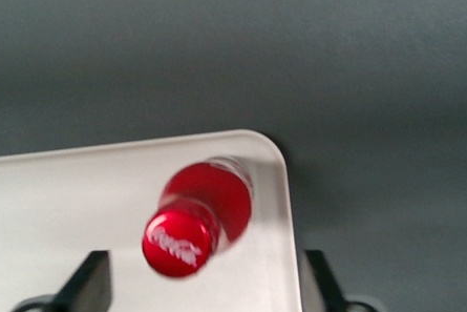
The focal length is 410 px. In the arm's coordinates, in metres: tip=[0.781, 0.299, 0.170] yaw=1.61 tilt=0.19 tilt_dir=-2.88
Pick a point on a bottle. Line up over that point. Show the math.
Bottle: at (191, 225)
Spot straight below the gripper: (205, 254)
Error right in the picture ≈ -0.007 m
Error up in the picture ≈ 0.012 m
Picture right, in the arm's axes = (cos(yaw), sin(yaw)) = (cos(1.61), sin(1.61)) = (-0.039, 0.999)
Picture up, in the arm's axes = (-sin(yaw), cos(yaw)) = (-0.999, -0.039)
Move = error right × picture right + error up × picture up = -0.007 × (-0.039, 0.999) + 0.012 × (-0.999, -0.039) = (-0.012, -0.007) m
Goal = tip + move = (0.781, 0.299) + (-0.012, -0.007) = (0.769, 0.292) m
Distance to move = √((-0.012)² + (-0.007)²) = 0.014 m
Lined up to begin with (within 0.02 m)? 0.014 < 0.02, so yes
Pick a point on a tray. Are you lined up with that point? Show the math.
Tray: at (12, 209)
Spot straight below the gripper: (205, 254)
Error right in the picture ≈ -0.177 m
Error up in the picture ≈ -0.002 m
Picture right, in the arm's axes = (cos(yaw), sin(yaw)) = (cos(1.61), sin(1.61)) = (-0.039, 0.999)
Picture up, in the arm's axes = (-sin(yaw), cos(yaw)) = (-0.999, -0.039)
Move = error right × picture right + error up × picture up = -0.177 × (-0.039, 0.999) + (-0.002) × (-0.999, -0.039) = (0.009, -0.177) m
Goal = tip + move = (0.781, 0.299) + (0.009, -0.177) = (0.790, 0.122) m
Distance to move = √(0.009² + (-0.177)²) = 0.177 m
Lined up (within 0.02 m)? 0.177 ≥ 0.02, so no
